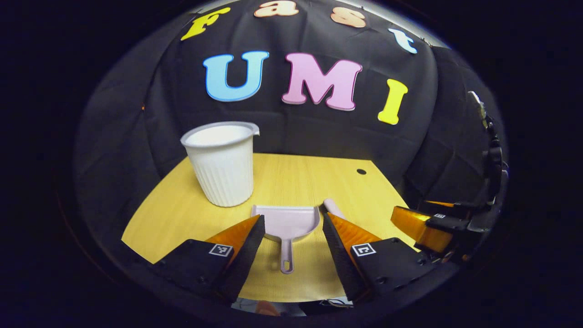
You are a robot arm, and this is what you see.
Q: Find the distance between pixel (357, 255) and the camera. No need to be exact.
A: That's 6 cm.
Q: Who is nearer to the camera, pixel (248, 252) or pixel (229, 253)?
A: Pixel (229, 253) is closest.
Q: Please identify which of pixel (240, 240) and pixel (391, 246) is nearest the camera.
A: Pixel (391, 246), by the look of it.
Q: How far away does pixel (339, 233) sit from the point where this was shot? No need to be exact.
A: 10 cm.
Q: I'd like the distance from the camera to pixel (240, 254). No need to be exact.
A: I'd say 7 cm.
Q: Measure pixel (357, 255) to pixel (240, 240), straight line. No need to be exact.
A: About 8 cm.
